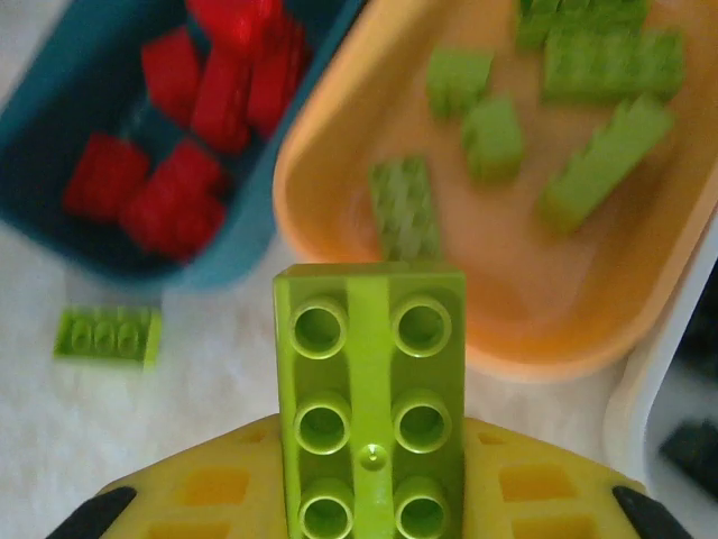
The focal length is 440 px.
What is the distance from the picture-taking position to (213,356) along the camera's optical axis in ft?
0.826

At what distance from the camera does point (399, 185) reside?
0.237 m

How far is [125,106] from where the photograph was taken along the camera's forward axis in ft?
0.960

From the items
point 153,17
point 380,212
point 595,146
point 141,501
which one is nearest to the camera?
point 141,501

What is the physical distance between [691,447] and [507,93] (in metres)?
0.193

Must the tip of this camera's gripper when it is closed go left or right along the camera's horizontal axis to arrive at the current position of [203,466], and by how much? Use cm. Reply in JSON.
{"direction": "left", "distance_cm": 2.6}

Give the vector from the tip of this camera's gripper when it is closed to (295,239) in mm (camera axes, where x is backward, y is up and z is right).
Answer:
(-92, 50, -27)

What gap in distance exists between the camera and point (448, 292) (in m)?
0.074

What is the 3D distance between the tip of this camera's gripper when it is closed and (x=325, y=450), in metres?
0.022

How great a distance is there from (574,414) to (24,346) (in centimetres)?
32.5

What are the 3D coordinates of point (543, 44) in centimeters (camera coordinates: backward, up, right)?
(-24.0, 12.6, 10.1)

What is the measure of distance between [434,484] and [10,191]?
273mm

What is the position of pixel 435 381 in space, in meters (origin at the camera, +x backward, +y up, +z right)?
(-0.075, -0.018, 0.013)

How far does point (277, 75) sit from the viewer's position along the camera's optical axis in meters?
0.245

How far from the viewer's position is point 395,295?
0.242ft

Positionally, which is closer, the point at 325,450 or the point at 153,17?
the point at 325,450

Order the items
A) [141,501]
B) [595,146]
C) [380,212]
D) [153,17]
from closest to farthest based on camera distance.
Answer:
[141,501] → [595,146] → [380,212] → [153,17]

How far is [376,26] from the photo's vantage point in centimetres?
20.8

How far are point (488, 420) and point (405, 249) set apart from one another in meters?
0.094

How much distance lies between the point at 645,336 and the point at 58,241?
0.867 ft

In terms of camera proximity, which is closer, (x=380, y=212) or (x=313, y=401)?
(x=313, y=401)

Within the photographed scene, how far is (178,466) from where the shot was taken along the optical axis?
71 millimetres

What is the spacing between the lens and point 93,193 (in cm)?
26.3

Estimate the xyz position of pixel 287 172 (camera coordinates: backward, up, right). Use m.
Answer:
(-0.194, 0.045, -0.031)

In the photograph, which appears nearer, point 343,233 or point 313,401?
point 313,401

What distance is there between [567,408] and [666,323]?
0.250 ft

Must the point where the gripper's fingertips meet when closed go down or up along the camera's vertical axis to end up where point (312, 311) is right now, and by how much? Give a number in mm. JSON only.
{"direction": "up", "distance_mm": 29}
